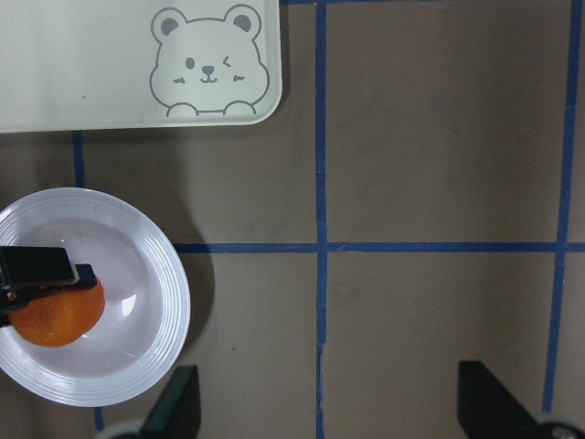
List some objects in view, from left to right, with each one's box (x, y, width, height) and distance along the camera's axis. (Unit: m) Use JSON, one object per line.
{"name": "white bear tray", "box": [0, 0, 282, 133], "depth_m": 0.411}
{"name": "white plate", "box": [0, 188, 190, 219], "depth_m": 0.438}

